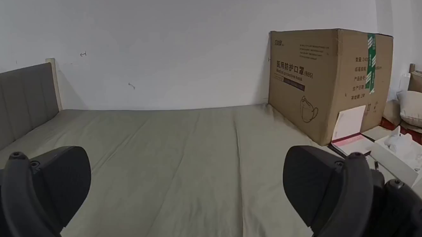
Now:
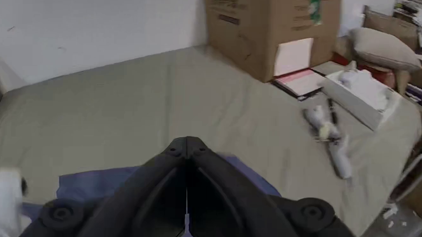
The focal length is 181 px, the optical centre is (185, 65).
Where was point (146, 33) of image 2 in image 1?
[213, 87]
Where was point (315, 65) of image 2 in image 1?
[365, 130]
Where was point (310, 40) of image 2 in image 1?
[364, 107]
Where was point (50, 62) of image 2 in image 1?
[114, 95]
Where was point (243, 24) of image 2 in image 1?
[307, 90]
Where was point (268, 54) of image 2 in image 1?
[329, 120]
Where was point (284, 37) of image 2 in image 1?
[344, 105]
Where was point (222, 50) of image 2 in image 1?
[282, 112]
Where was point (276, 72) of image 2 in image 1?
[334, 136]
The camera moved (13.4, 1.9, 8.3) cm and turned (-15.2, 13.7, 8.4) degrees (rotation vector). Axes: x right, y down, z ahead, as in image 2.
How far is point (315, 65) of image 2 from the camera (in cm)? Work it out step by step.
Same point in image 1: (365, 130)
Lens distortion: too large to triangulate
Depth ≈ 73.8 cm
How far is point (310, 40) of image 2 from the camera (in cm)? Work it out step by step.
Same point in image 1: (364, 107)
Lens distortion: too large to triangulate
Depth ≈ 66.2 cm
